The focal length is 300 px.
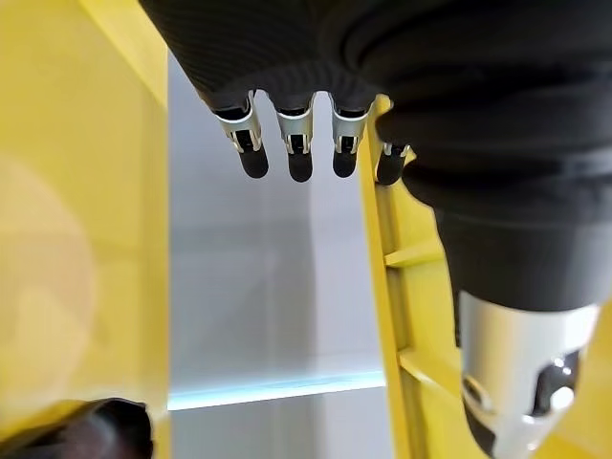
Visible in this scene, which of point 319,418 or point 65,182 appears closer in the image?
point 65,182

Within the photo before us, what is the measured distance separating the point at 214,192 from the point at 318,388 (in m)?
0.513

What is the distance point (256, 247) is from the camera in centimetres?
70.3

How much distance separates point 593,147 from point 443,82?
1.01 inches

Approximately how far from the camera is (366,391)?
0.695 metres

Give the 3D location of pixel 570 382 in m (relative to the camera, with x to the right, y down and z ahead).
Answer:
(0.055, 0.029, 0.064)

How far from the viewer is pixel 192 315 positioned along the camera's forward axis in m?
0.666

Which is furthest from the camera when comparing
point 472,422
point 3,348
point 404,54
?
point 3,348

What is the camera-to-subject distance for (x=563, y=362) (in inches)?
2.47

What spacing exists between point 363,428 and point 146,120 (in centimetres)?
72.5

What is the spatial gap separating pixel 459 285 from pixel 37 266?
28.3cm

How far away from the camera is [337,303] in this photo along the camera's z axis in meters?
0.703

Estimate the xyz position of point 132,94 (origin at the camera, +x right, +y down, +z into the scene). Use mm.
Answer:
(-209, -177, 348)

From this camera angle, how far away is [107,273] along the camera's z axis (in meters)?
0.295

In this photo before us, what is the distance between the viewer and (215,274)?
683 mm

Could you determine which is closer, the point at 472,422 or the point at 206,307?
the point at 472,422

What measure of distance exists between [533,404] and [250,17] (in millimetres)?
105

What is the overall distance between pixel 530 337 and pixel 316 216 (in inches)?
26.72

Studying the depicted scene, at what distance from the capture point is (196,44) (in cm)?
7.2

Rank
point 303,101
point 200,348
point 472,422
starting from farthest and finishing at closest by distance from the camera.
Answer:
1. point 200,348
2. point 303,101
3. point 472,422

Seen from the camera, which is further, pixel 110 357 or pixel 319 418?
pixel 319 418

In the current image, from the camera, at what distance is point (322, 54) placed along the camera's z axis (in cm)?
6.8

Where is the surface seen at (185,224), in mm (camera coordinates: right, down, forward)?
(-293, -52, 693)
